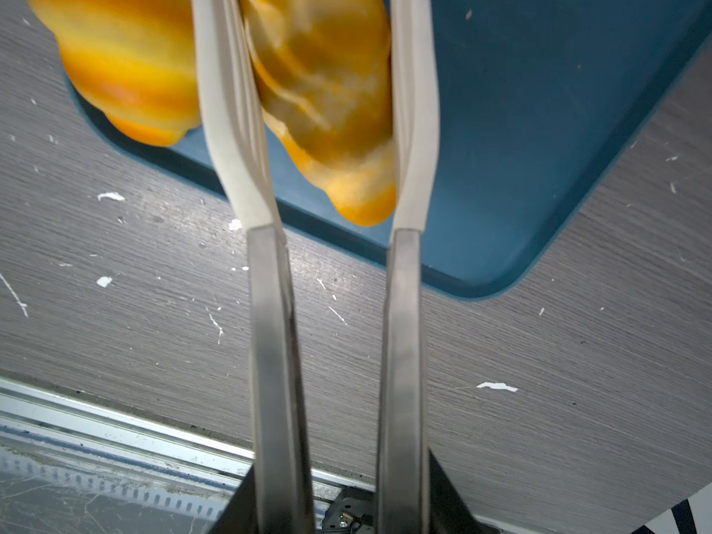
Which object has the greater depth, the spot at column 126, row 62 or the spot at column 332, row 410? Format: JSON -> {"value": "spot at column 332, row 410"}
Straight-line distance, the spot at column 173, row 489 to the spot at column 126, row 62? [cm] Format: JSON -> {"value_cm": 35.7}
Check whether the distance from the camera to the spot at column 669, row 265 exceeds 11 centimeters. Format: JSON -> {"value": true}
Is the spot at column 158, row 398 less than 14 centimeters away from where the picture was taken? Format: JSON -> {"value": false}
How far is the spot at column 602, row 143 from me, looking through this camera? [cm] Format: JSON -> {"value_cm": 16.7}
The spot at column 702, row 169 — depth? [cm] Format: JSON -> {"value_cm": 18.0}
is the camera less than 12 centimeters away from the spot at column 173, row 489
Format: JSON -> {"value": false}
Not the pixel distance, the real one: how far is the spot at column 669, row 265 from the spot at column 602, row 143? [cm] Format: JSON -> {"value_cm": 10.5}
